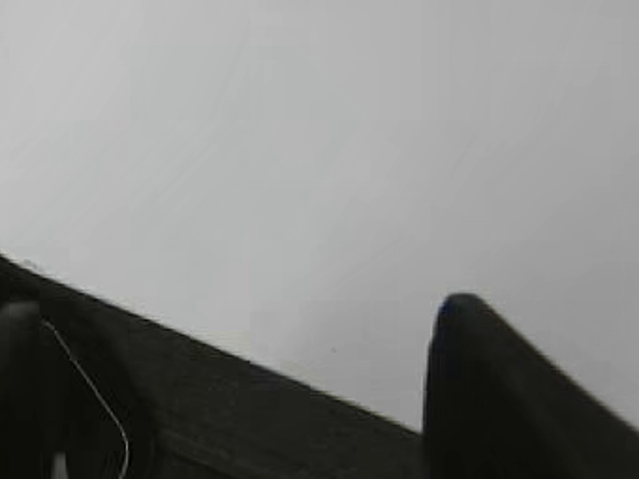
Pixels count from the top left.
distance from camera to the surface at x=130, y=292:
0.280 metres
sensor-to-surface at x=279, y=186 distance:
0.286 metres
the surface at x=77, y=297 distance from viewpoint:
0.986 metres
measured depth of the surface at x=290, y=181:
0.286 metres
